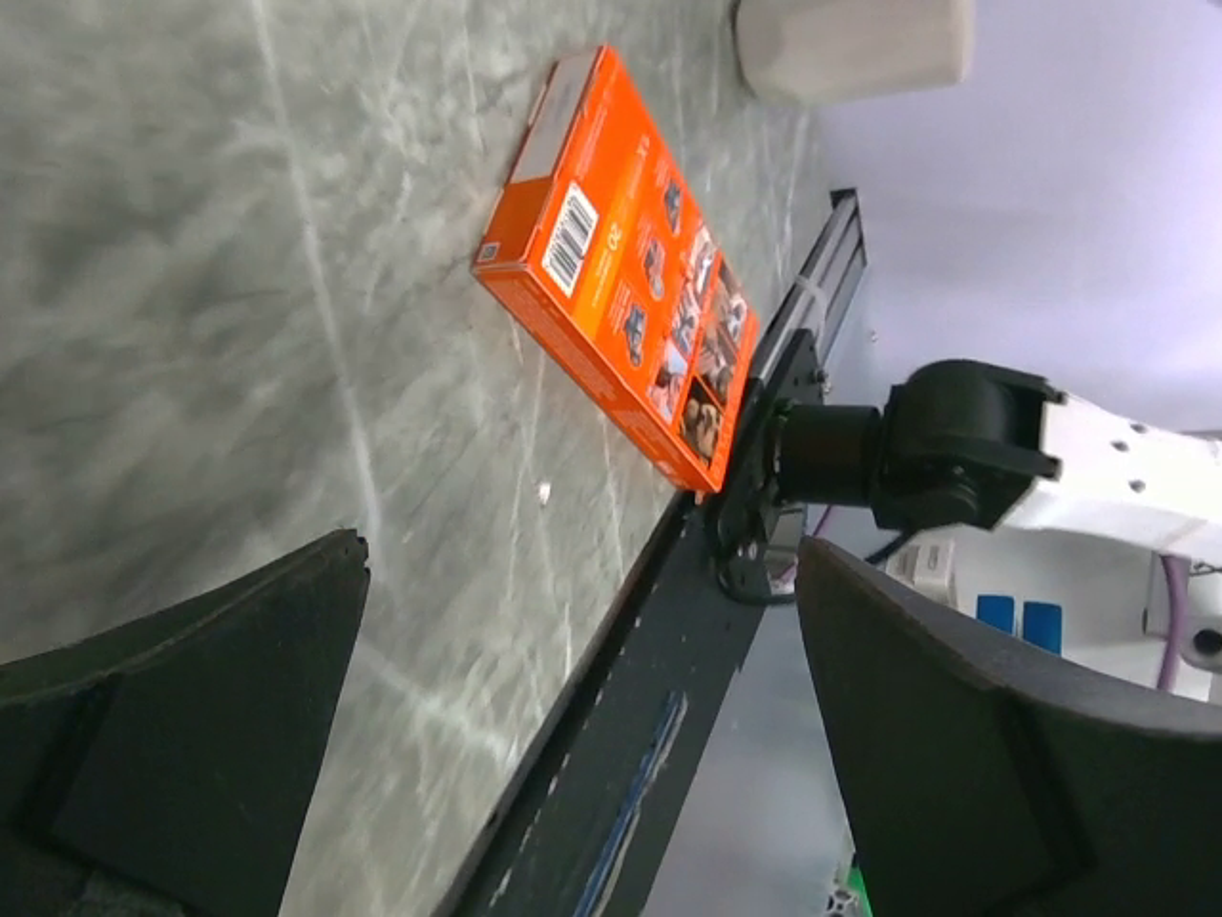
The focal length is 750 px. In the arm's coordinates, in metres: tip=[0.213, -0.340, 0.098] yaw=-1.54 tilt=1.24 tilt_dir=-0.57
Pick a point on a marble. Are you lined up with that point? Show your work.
Marble: pixel (256, 354)
Going straight down, the gripper lands at: (303, 530)
Error right in the picture ≈ -0.016 m
Error up in the picture ≈ 0.044 m
Picture right, in the arm's axes = (cos(yaw), sin(yaw)) = (cos(-1.54), sin(-1.54)) = (0.031, -1.000)
Picture up, in the arm's axes = (-sin(yaw), cos(yaw)) = (1.000, 0.031)
Move = error right * picture right + error up * picture up = -0.016 * (0.031, -1.000) + 0.044 * (1.000, 0.031) = (0.044, 0.017) m
New position = tip + move = (0.213, -0.340) + (0.044, 0.017) = (0.257, -0.323) m
Length of the move = sqrt(0.044^2 + 0.017^2) = 0.047 m
Lined up (within 0.02 m)? 0.047 >= 0.02, so no
